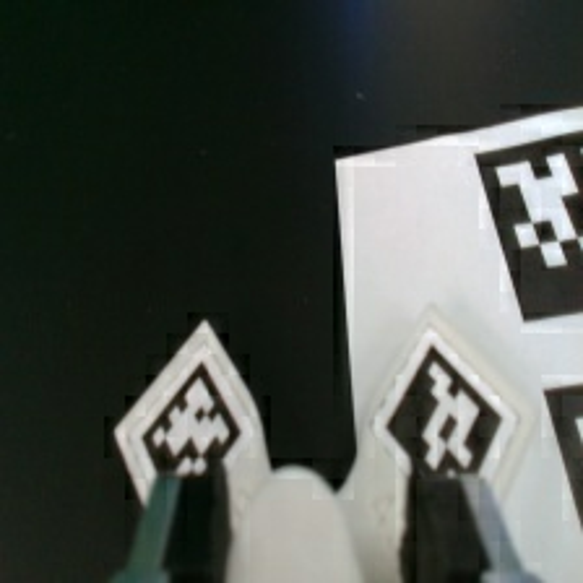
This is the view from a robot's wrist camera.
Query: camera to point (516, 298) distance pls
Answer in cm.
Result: 12.9
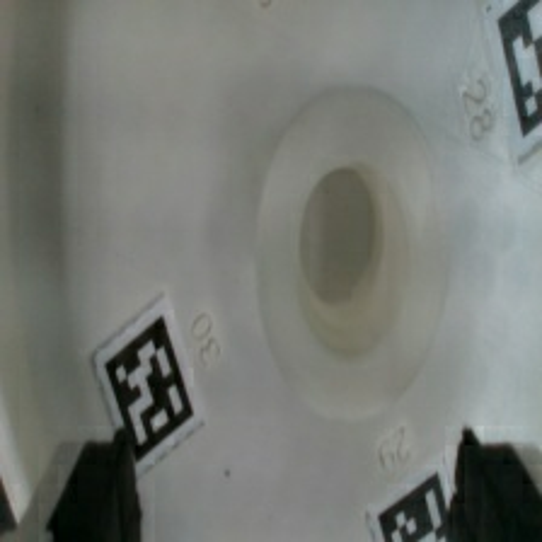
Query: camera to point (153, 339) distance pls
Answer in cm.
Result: 11.6
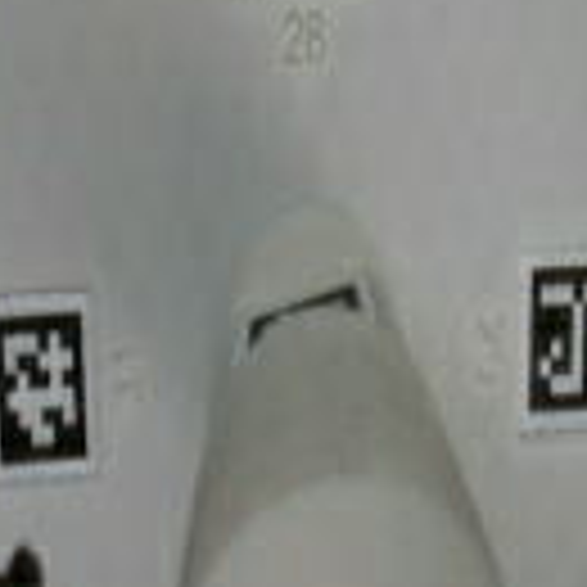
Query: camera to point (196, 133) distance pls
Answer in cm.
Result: 16.2
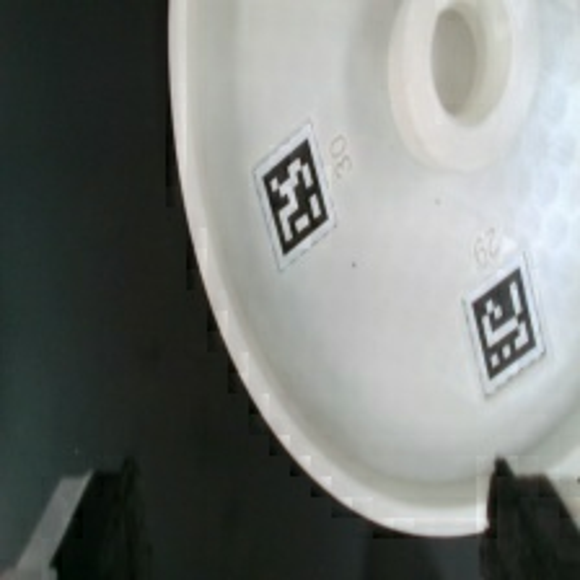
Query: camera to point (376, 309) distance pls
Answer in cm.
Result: 16.6
